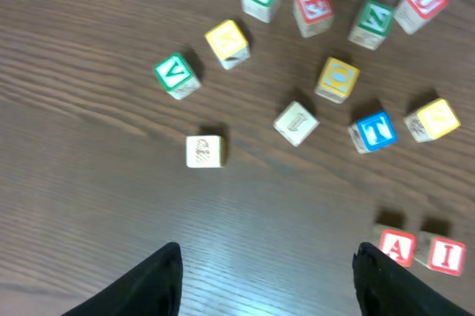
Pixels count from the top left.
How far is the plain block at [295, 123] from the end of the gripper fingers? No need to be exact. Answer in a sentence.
The distance separating the plain block at [295, 123] from the fingertips is 19cm.
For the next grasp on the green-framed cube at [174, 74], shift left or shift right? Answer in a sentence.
Compared with the jaws, the green-framed cube at [174, 74] is off to the left.
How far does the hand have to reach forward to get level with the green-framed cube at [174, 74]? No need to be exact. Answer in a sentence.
Along where the gripper points, the separation between its tips and the green-framed cube at [174, 74] is 21cm.
